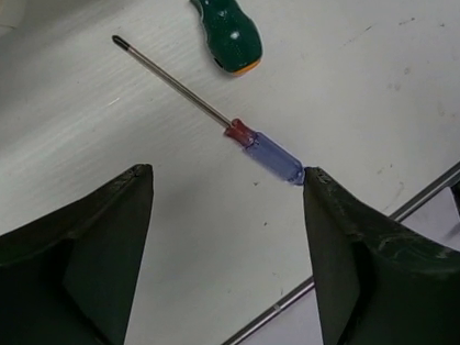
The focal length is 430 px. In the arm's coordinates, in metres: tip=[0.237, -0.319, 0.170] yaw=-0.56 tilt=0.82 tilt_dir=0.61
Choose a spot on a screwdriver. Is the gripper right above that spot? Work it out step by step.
Screwdriver: at (234, 43)
Spot straight below the gripper: (148, 120)
Error right in the image ~ 0.049 m
Error up in the image ~ 0.051 m
Image right, in the arm's axes = (cos(yaw), sin(yaw)) = (cos(-0.56), sin(-0.56)) = (0.847, -0.531)
Image up, in the arm's axes = (-sin(yaw), cos(yaw)) = (0.531, 0.847)
Move = error right * image right + error up * image up = 0.049 * (0.847, -0.531) + 0.051 * (0.531, 0.847) = (0.069, 0.017) m
Goal = tip + move = (0.237, -0.319) + (0.069, 0.017) = (0.306, -0.302) m
Length of the move = sqrt(0.069**2 + 0.017**2) = 0.071 m
Lined up (within 0.02 m)? 0.071 >= 0.02, so no
